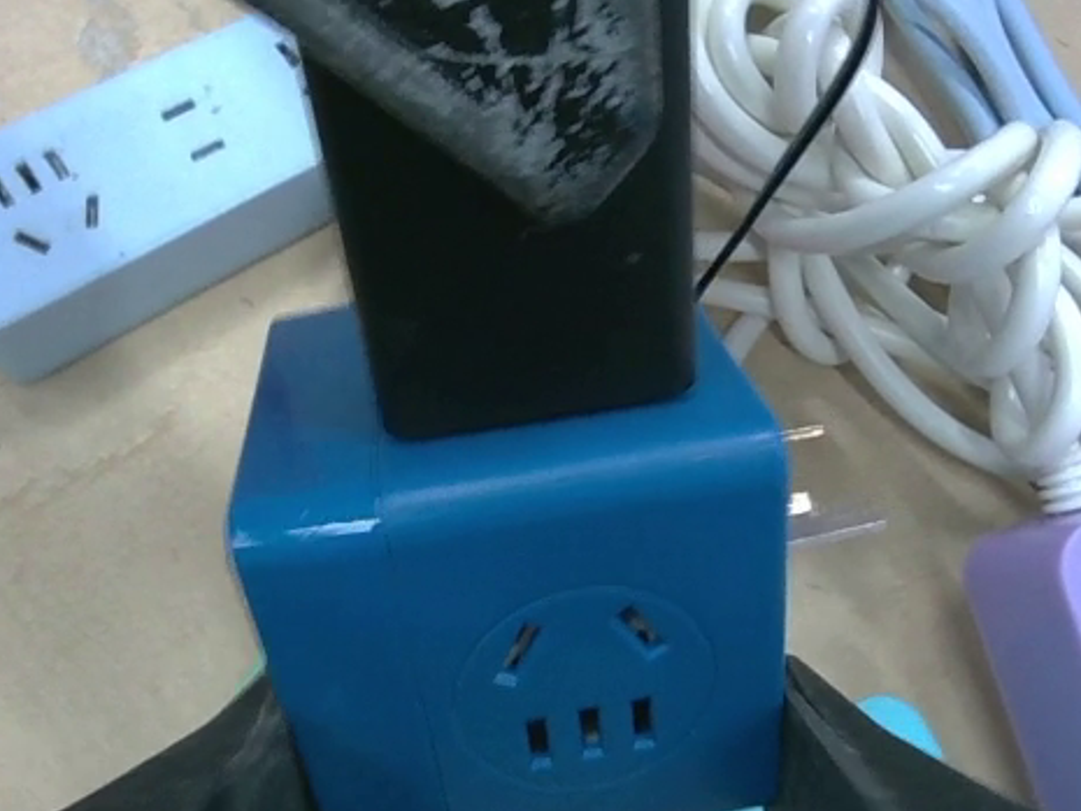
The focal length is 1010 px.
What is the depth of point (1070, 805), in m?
0.197
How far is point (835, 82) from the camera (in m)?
0.181
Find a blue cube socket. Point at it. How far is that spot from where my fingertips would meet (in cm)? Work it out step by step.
Where the fingertips would meet: pixel (556, 672), depth ≈ 14.8 cm
Blue cube socket: pixel (512, 582), depth ≈ 10.2 cm
Ahead = object depth - fingertip depth = 10.2 - 14.8 = -4.6 cm
Right of the fingertips ≈ -0.4 cm
Down from the fingertips ≈ -1.7 cm
Distance = √(ahead² + right² + down²) = √((-4.6)² + (-0.4)² + (-1.7)²) = 4.9 cm
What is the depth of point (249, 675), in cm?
21.4
